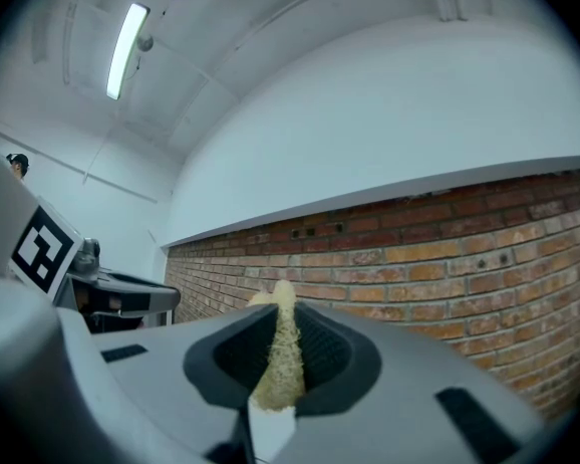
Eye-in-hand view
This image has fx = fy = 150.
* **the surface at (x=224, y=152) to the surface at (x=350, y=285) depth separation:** 601 millimeters
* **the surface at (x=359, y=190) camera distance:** 387 millimeters
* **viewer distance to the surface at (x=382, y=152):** 365 millimeters
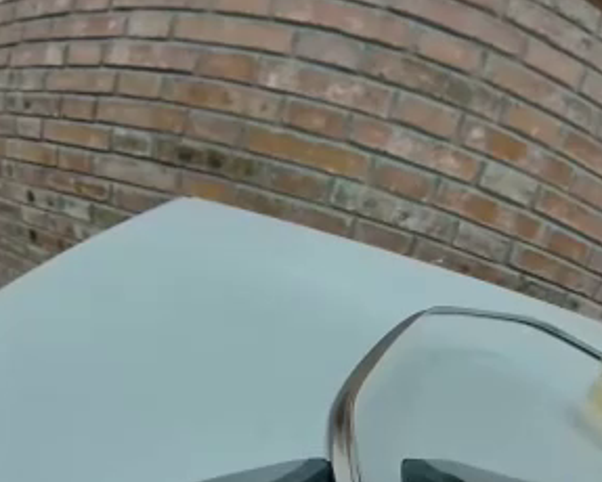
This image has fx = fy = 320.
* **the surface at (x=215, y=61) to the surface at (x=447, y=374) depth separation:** 328 millimeters
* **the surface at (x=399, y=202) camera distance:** 557 millimeters
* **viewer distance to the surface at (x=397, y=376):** 221 millimeters
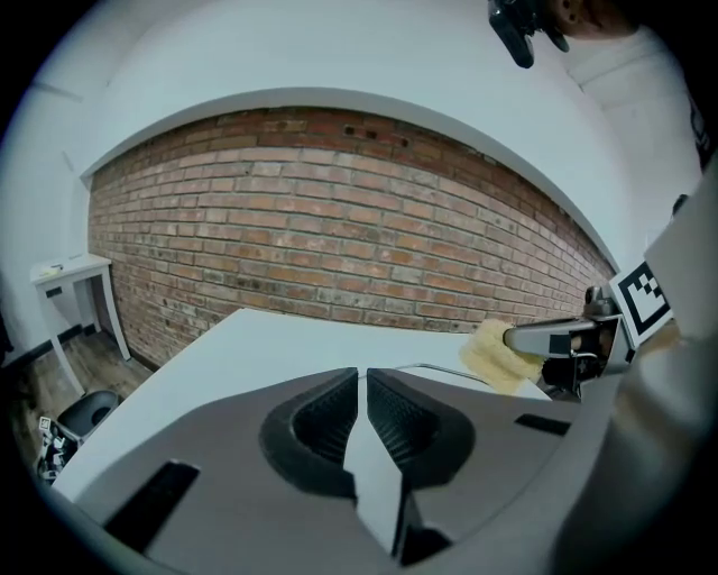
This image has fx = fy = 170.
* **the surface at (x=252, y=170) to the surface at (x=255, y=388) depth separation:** 245 millimeters
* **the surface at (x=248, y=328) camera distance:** 364 millimeters
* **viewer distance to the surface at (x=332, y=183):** 497 millimeters
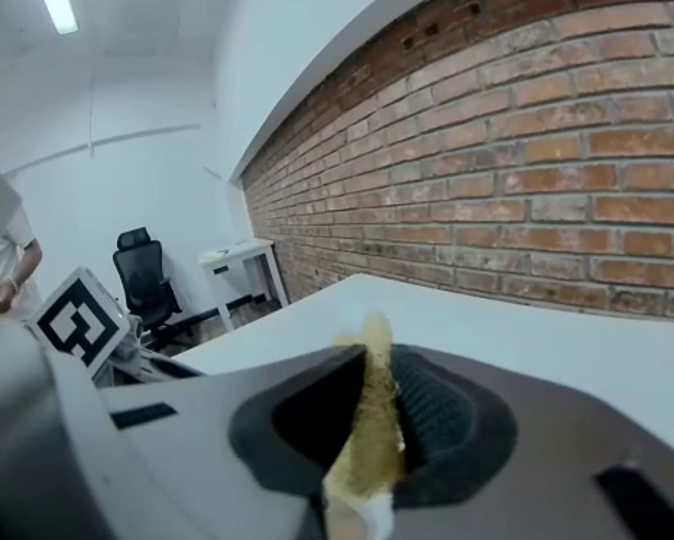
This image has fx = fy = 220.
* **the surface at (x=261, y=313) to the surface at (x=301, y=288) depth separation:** 759 millimeters
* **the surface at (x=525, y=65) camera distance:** 197 millimeters
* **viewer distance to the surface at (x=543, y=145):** 245 millimeters
